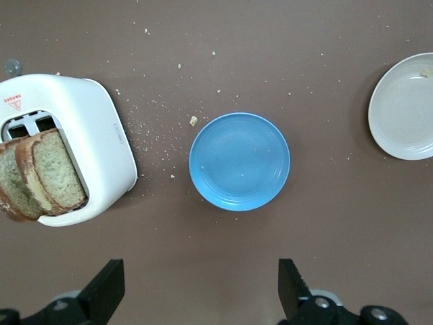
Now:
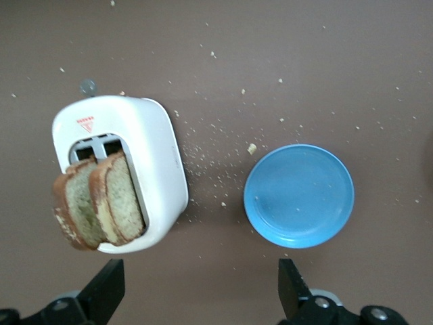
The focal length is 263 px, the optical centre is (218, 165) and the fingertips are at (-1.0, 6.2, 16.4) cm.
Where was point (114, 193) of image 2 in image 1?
[46, 164]
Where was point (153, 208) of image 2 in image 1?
[92, 179]
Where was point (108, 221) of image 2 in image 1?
[39, 190]
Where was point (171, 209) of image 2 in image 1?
[115, 181]
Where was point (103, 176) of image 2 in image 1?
[30, 148]
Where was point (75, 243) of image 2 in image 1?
[11, 214]
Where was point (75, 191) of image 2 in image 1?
[6, 166]
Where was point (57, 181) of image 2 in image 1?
out of view
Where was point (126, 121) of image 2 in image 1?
[55, 98]
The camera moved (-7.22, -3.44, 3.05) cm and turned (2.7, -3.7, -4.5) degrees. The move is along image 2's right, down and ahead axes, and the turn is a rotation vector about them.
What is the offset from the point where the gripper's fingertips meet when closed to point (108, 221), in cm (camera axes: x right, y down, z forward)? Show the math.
Same point in image 1: (39, 190)
Lens distortion: small
Without the rotation = (39, 190) rotated by (-2.7, 3.7, 4.5) degrees = (60, 188)
Shift in x = 60 - 108 = -48 px
Pixels from centre = 60 - 218 = -158 px
Depth = (focal length · move right - pixels from centre · move ahead) / shift = (263 · (-7.22) - (-158) · 3.05) / (-48) = (-1898.86 - (-481.9)) / (-48) = -1416.96 / (-48) = 29.5 cm
Right of the camera ≈ -12.5 cm
Down from the camera ≈ 6.4 cm
Offset = (right, down, depth) - fingertips = (-12.5, 6.4, 29.5) - (-1.0, 6.2, 16.4) = (-11.5, 0.2, 13.1) cm
Between the fingers? no
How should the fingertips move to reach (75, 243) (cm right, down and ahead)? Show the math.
Same point in image 1: (11, 214)
Lens distortion: small
Without the rotation = (11, 214) rotated by (-2.7, 3.7, 4.5) degrees = (32, 209)
Shift in x = 32 - 75 = -43 px
Pixels from centre = 32 - 218 = -186 px
Depth = (focal length · move right - pixels from centre · move ahead) / shift = (263 · (-7.22) - (-186) · 3.05) / (-43) = (-1898.86 - (-567.3)) / (-43) = -1331.56 / (-43) = 31.0 cm
Right of the camera ≈ -17.1 cm
Down from the camera ≈ 9.3 cm
Offset = (right, down, depth) - fingertips = (-17.1, 9.3, 31.0) - (-1.0, 6.2, 16.4) = (-16.1, 3.1, 14.6) cm
Between the fingers? no
